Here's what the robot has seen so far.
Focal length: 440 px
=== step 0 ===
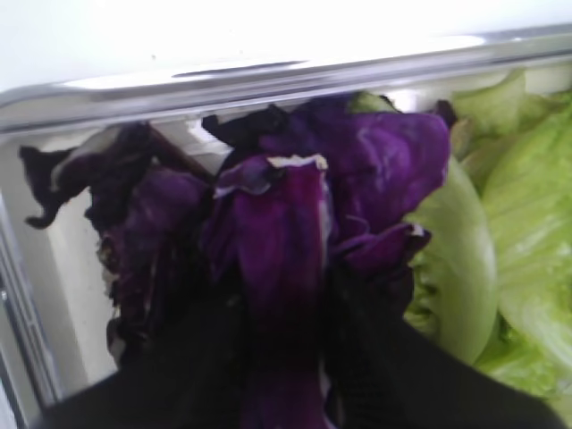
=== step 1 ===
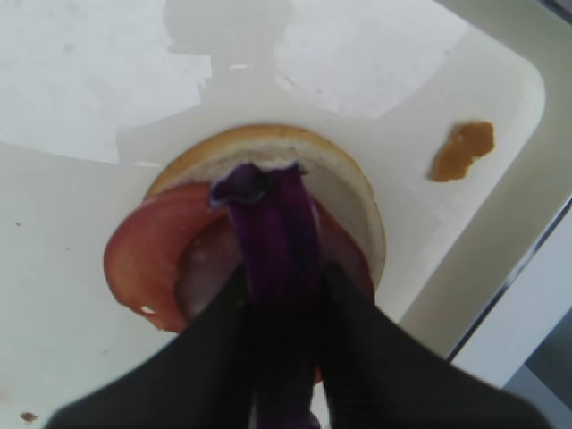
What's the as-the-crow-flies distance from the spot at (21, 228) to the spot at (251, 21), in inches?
4.2 inches
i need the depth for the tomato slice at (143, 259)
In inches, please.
5.5 inches
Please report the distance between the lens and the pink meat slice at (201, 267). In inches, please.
5.1 inches
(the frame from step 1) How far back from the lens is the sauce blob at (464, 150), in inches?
6.2 inches
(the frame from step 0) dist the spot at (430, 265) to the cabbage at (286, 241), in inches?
1.8 inches
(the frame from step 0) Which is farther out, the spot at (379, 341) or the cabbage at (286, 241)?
the cabbage at (286, 241)
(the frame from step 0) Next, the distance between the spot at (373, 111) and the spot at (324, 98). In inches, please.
0.5 inches
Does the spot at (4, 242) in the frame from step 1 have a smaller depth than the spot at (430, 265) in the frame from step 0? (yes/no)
no
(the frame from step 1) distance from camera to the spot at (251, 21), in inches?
5.4 inches
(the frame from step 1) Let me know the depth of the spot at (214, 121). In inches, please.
5.8 inches
